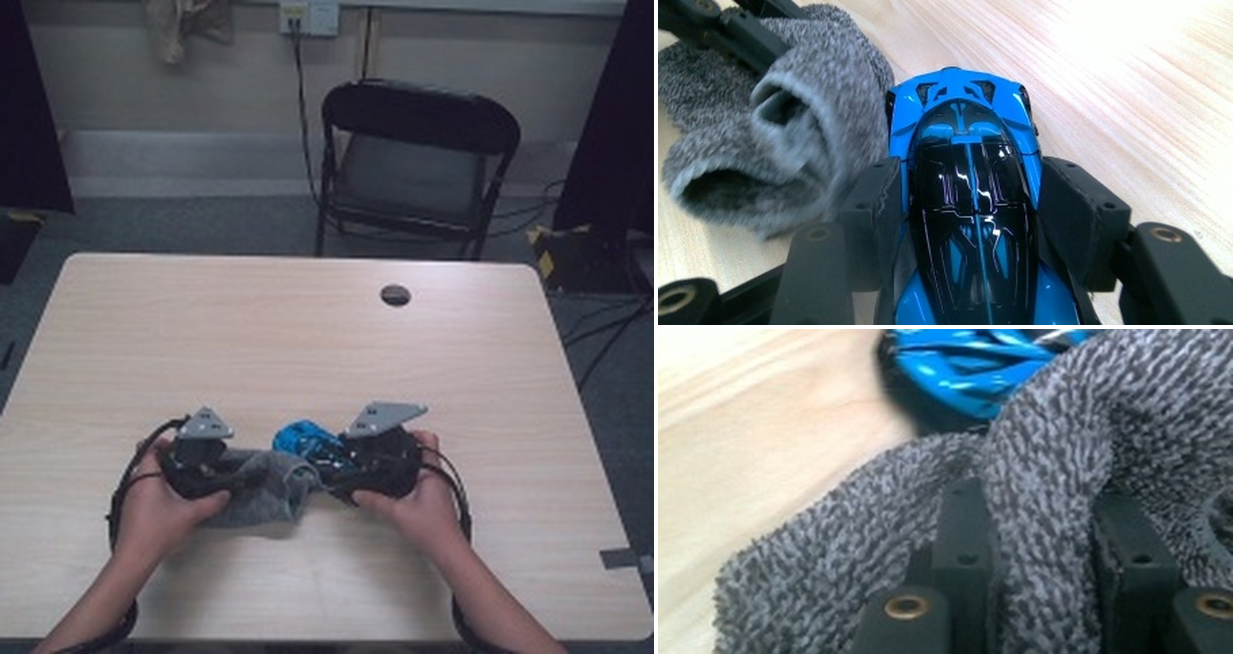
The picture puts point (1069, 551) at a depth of 2.8 inches.
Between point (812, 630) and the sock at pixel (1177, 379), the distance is 2.6 inches.
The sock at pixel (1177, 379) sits 3.1 inches from the camera.
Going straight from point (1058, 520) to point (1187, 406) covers 1.1 inches.
